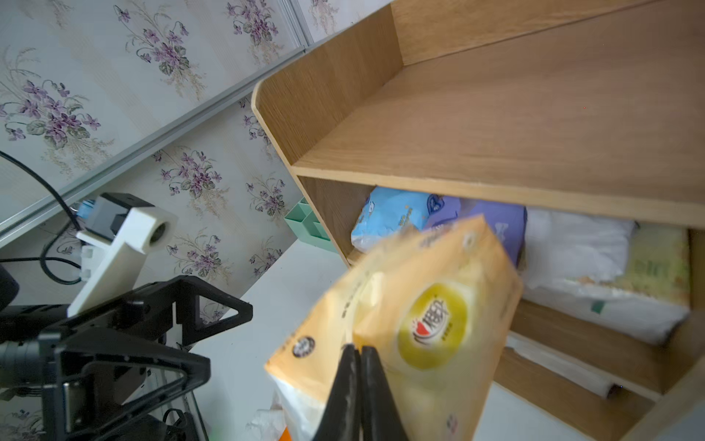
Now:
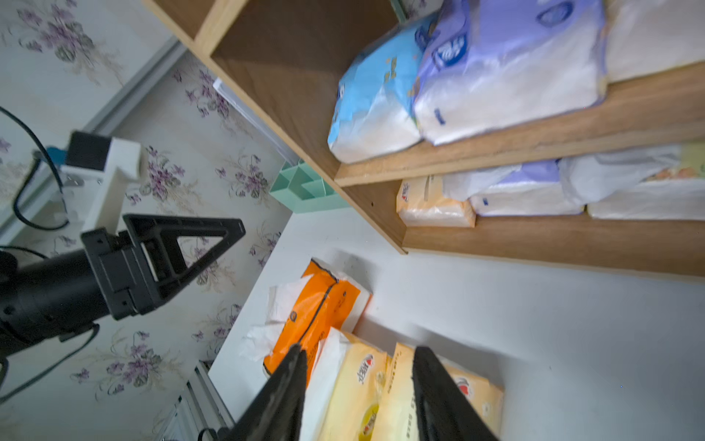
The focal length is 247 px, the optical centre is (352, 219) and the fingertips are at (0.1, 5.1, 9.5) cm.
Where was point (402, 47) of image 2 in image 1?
[417, 204]
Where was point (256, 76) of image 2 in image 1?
[319, 186]
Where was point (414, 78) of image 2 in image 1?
[418, 230]
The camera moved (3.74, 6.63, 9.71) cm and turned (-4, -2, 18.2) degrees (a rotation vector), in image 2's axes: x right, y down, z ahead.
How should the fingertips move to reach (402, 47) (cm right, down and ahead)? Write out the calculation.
Match in image 1: (417, 204)
Lens distortion: small, but non-square pixels can throw off triangulation
Depth by eye ≈ 19.9 cm
Right of the camera ≈ 4.0 cm
Down from the camera ≈ -12.9 cm
From the fingertips = (right, down, depth) − fingertips = (4.0, -12.9, 19.9) − (0.1, 5.1, 9.5) = (3.9, -18.0, 10.4) cm
Would closing now pinch that exact spot? no
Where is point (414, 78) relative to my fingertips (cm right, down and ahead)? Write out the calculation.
Match in image 1: (418, 230)
Lens distortion: small, but non-square pixels can throw off triangulation
Depth by eye ≈ 18.5 cm
Right of the camera ≈ 4.6 cm
Down from the camera ≈ -9.8 cm
From the fingertips = (right, down, depth) − fingertips = (4.6, -9.8, 18.5) − (0.1, 5.1, 9.5) = (4.5, -14.9, 9.0) cm
Would closing now pinch that exact spot? no
